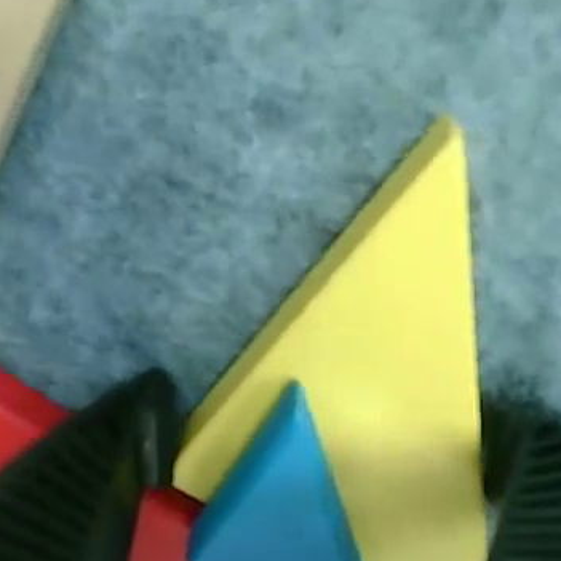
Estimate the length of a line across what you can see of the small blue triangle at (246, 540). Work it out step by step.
Real size ≈ 2.5 cm
Opposite edges: (189, 560), (342, 509)
Apparent size = √((342 - 189)² + (560 - 509)²) = 161 px
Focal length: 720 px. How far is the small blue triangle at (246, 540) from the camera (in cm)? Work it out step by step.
Depth = focal length × real size / apparent size = 720 × 2.5 / 161 = 11.2 cm
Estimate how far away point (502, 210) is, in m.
0.099
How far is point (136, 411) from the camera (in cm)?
10.4
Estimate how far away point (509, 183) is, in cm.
9.7
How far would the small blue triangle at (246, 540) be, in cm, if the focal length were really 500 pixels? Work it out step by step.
Depth = focal length × real size / apparent size = 500 × 2.5 / 161 = 7.8 cm
